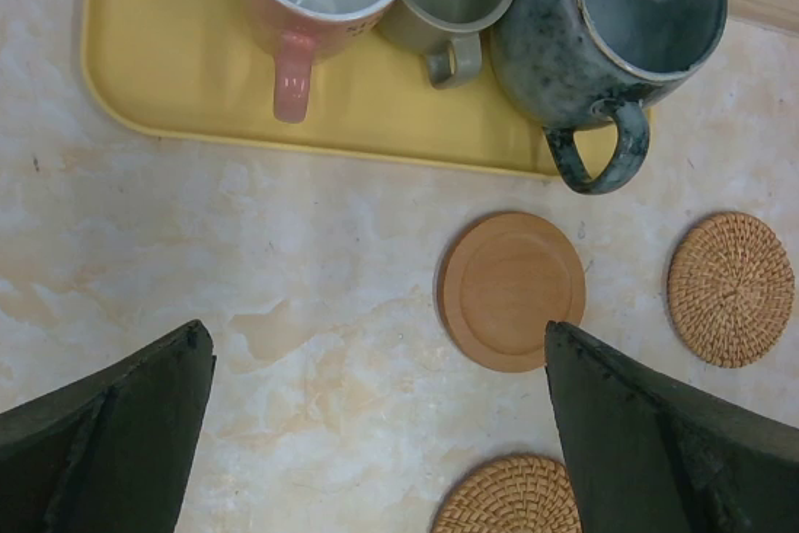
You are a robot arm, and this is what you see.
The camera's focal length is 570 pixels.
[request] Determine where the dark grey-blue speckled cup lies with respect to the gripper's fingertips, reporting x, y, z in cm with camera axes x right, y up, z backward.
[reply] (12.3, 14.7, -14.1)
